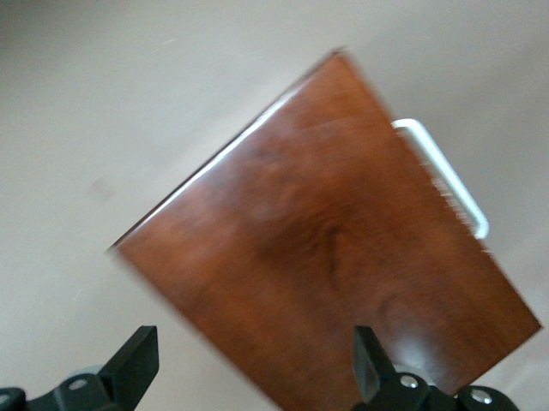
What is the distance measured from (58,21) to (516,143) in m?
0.68

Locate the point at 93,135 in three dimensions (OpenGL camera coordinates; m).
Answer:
(-0.258, 0.103, -0.462)

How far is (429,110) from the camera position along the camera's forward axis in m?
0.49

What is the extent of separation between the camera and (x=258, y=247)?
293 mm

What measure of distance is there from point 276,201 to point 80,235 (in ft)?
1.17

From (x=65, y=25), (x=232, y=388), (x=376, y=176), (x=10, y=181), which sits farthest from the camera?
(x=232, y=388)

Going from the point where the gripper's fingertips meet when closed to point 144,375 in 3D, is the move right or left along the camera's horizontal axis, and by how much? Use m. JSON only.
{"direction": "left", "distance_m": 0.045}

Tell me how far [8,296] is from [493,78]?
795 millimetres

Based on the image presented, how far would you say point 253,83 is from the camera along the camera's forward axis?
46.4cm

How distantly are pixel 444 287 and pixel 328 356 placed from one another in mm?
130

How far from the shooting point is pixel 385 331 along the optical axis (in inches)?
12.55

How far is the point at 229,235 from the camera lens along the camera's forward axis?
28.9 cm

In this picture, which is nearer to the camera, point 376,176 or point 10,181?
point 376,176

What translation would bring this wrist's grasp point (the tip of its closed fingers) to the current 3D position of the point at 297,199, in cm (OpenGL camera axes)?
(2.8, 7.1, -12.2)

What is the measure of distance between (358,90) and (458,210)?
142mm

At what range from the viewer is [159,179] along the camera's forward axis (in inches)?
18.93

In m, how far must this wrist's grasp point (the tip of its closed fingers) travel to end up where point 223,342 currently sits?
0.16

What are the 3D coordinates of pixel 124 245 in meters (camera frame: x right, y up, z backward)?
(-0.131, -0.031, -0.285)

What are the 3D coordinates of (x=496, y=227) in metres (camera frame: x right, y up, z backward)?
(0.354, -0.029, -0.532)

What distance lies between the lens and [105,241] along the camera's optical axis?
1.618ft

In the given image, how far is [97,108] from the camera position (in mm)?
456

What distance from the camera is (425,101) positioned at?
48.4 cm

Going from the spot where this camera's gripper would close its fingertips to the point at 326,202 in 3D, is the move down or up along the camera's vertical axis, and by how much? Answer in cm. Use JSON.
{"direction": "up", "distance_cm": 6.8}

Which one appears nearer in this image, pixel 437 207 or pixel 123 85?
pixel 437 207

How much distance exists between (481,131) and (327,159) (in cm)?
35.3

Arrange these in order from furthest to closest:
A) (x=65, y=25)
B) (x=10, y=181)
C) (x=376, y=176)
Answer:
(x=10, y=181) → (x=65, y=25) → (x=376, y=176)
